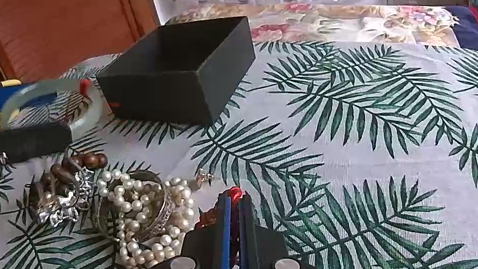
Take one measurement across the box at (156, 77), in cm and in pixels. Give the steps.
True size: about 16.1 cm
Edges: (99, 84), (249, 68)
Size in pixels = sqrt((249 - 99)^2 + (84 - 68)^2) = 151 px
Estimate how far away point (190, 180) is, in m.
0.230
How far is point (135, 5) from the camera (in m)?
1.393
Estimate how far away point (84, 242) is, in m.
0.203
